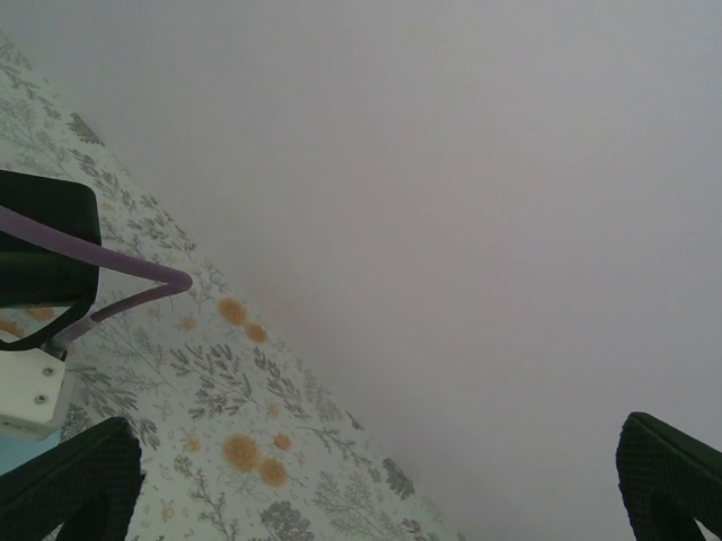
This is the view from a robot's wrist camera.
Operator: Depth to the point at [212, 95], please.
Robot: It's about 22.1 inches away.
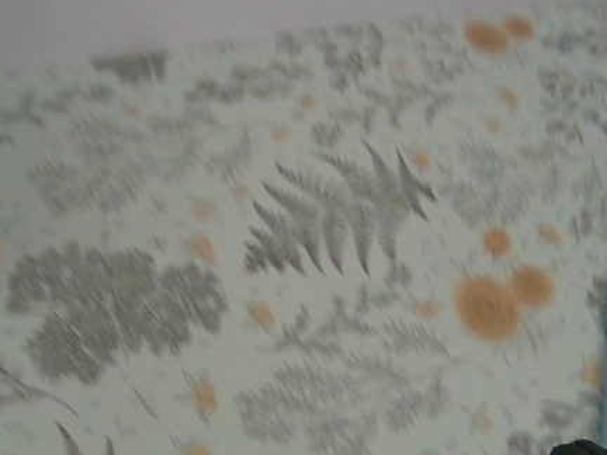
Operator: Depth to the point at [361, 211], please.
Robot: It's about 17.0 inches away.
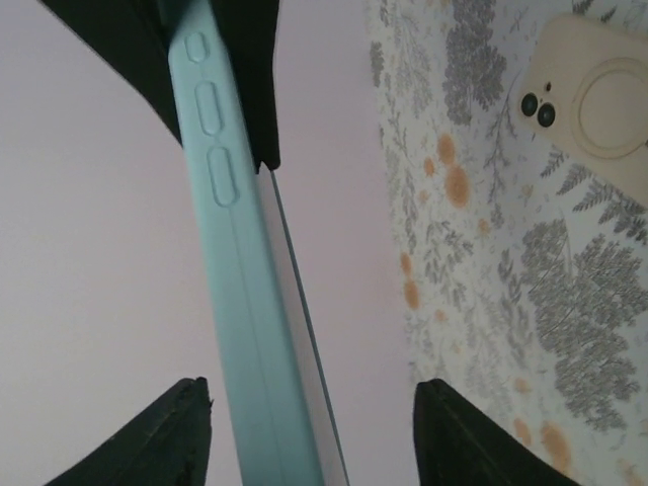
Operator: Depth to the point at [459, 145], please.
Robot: It's about 16.7 inches away.
